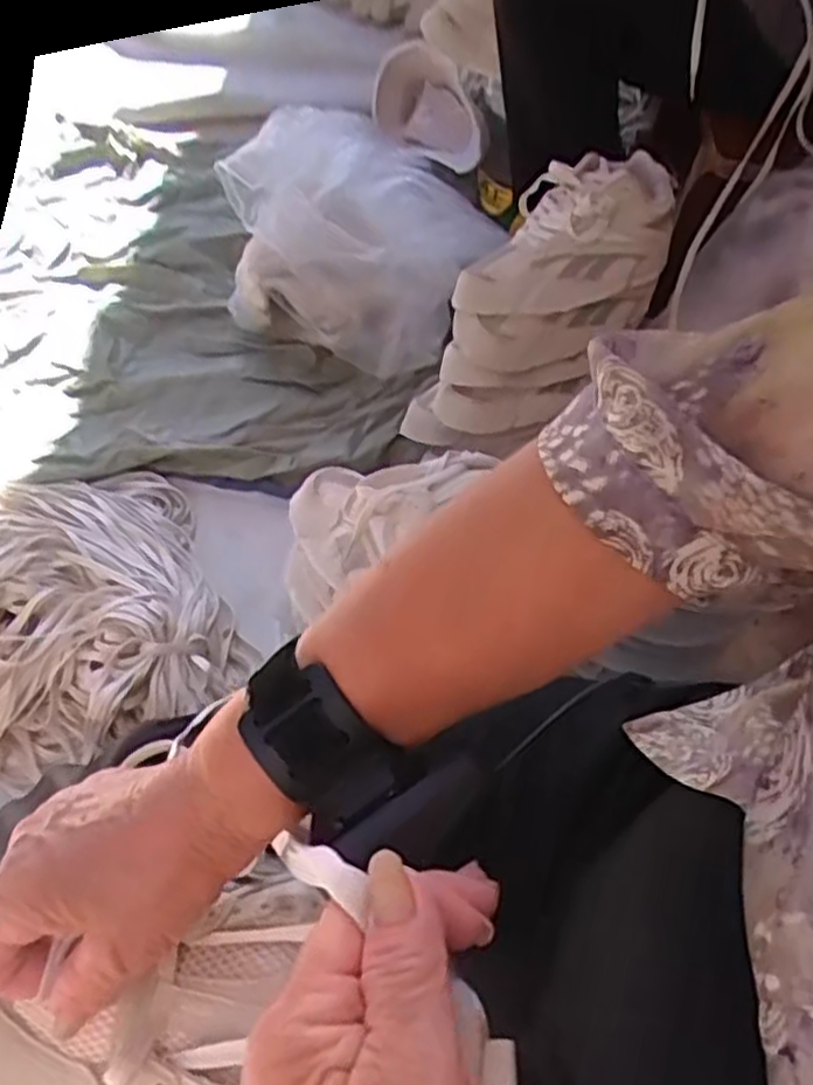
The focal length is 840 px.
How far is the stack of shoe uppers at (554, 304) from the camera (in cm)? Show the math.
Edges: (658, 162), (429, 447)
Real size ≈ 37.0 cm
Size in pixels = √((658 - 429)² + (447 - 162)²) = 366 px
Distance = focal length × real size / size in pixels = 840 × 37.0 / 366 = 84.9 cm
